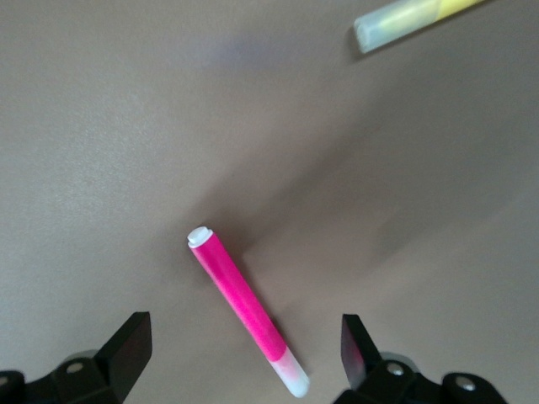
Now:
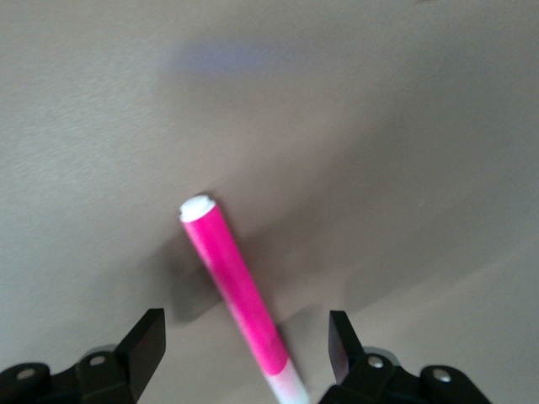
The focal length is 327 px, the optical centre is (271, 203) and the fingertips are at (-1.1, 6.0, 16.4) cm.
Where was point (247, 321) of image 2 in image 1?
[247, 317]
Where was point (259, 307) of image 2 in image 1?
[255, 305]
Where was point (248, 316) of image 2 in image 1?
[247, 312]
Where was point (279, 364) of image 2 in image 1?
[278, 352]
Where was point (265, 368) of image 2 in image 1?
[267, 356]
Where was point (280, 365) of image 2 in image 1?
[279, 352]
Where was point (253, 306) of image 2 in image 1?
[250, 305]
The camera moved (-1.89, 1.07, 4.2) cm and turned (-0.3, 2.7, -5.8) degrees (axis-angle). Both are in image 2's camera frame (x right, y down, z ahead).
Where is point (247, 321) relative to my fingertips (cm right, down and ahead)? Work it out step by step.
Match in image 1: (247, 317)
Lens distortion: small
With the camera's turn undone = (247, 317) rotated by (0.3, -2.7, 5.8) degrees = (220, 312)
Parallax in x = 220 - 247 = -27 px
Pixels from centre = 220 - 271 = -51 px
Depth = (focal length × move right - pixels from centre × move ahead) / parallax = (327 × (-1.89) - (-51) × 4.2) / (-27) = (-618.03 - (-214.2)) / (-27) = -403.83 / (-27) = 15.0 cm
Right of the camera = (x - centre x) × depth / focal length = (247 - 271) × 15.0 / 327 = -1.1 cm
Down from the camera = (y - centre y) × depth / focal length = (321 - 203) × 15.0 / 327 = 5.4 cm
From the fingertips = (right, down, depth) - fingertips = (-1.1, 5.4, 15.0) - (-1.1, 6.0, 16.4) = (0.0, -0.6, -1.4) cm
Between the fingers? yes
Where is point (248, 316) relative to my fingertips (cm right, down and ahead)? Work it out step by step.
Match in image 1: (247, 312)
Lens distortion: small
With the camera's turn undone = (247, 312) rotated by (0.3, -2.7, 5.8) degrees = (221, 307)
Parallax in x = 221 - 248 = -27 px
Pixels from centre = 221 - 271 = -50 px
Depth = (focal length × move right - pixels from centre × move ahead) / parallax = (327 × (-1.89) - (-50) × 4.2) / (-27) = (-618.03 - (-210)) / (-27) = -408.03 / (-27) = 15.1 cm
Right of the camera = (x - centre x) × depth / focal length = (248 - 271) × 15.1 / 327 = -1.1 cm
Down from the camera = (y - centre y) × depth / focal length = (316 - 203) × 15.1 / 327 = 5.2 cm
From the fingertips = (right, down, depth) - fingertips = (-1.1, 5.2, 15.1) - (-1.1, 6.0, 16.4) = (0.0, -0.8, -1.3) cm
Between the fingers? yes
